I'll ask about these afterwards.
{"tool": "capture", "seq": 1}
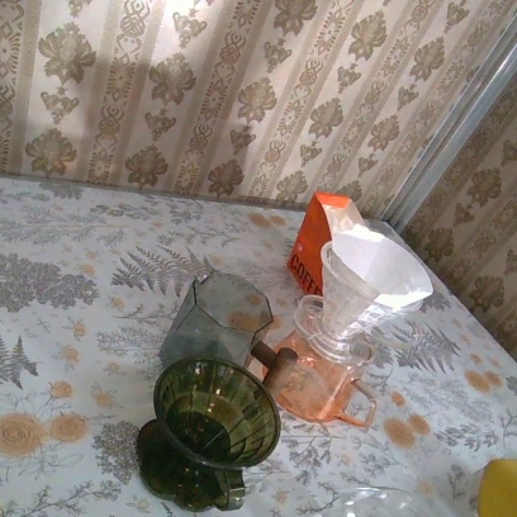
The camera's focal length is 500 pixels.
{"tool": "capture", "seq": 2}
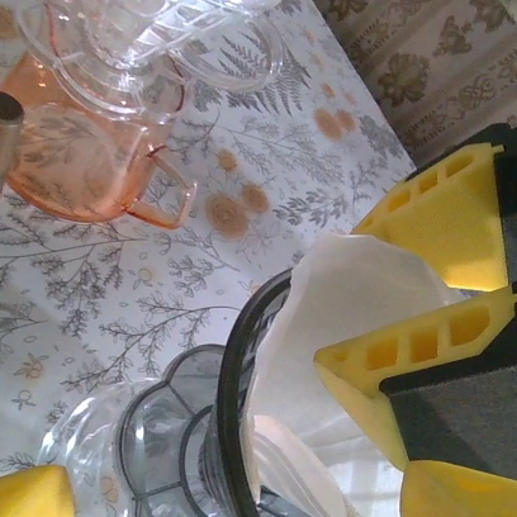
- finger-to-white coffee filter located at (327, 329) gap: 72 millimetres
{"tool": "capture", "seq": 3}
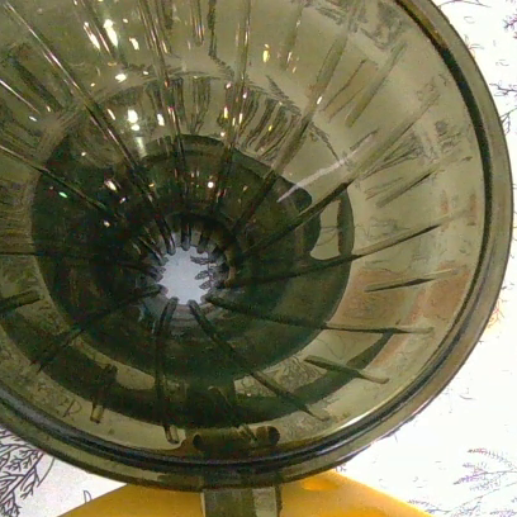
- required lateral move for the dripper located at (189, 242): Left
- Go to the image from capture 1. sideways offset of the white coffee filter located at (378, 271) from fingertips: 139 millimetres to the right
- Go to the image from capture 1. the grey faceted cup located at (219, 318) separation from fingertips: 353 millimetres
